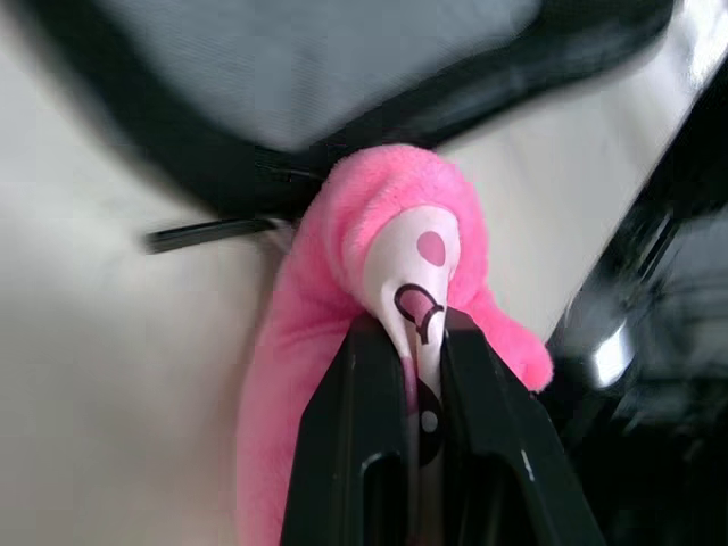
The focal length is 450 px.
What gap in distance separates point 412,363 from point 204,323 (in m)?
0.057

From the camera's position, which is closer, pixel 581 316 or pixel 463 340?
pixel 463 340

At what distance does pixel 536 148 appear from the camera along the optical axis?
0.652ft

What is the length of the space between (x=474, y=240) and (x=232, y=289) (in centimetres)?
5.9

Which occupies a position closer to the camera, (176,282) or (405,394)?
(405,394)

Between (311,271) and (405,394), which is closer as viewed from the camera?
(405,394)

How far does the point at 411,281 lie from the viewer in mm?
72

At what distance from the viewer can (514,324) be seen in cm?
10.5

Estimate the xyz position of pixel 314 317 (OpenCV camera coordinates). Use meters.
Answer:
(-0.010, 0.009, 0.093)

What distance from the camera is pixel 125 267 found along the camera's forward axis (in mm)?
100

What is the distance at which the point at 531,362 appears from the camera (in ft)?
0.336

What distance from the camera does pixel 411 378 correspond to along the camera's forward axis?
0.232ft

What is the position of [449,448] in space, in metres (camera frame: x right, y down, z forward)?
(0.012, 0.025, 0.063)

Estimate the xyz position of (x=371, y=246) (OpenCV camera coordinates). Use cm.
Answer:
(0.1, -0.5, 8.4)

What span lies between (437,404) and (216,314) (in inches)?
2.41

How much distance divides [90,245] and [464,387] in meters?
0.084

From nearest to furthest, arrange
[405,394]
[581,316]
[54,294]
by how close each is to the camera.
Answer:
[405,394], [54,294], [581,316]

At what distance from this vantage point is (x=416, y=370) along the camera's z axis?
0.072m

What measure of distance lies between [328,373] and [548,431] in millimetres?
33

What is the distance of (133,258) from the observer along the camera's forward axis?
0.332 feet

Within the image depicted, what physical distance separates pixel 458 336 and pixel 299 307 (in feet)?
0.126

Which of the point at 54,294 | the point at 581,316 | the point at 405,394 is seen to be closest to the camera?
the point at 405,394

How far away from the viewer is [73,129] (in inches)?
3.94
